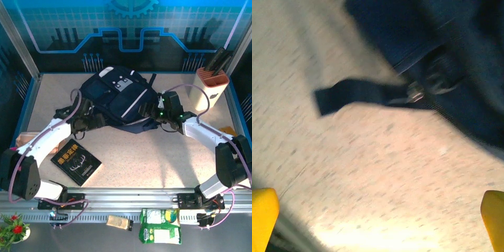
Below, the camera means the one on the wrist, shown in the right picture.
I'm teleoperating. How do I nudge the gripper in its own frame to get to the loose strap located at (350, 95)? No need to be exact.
left by 3 centimeters, up by 2 centimeters, forward by 10 centimeters
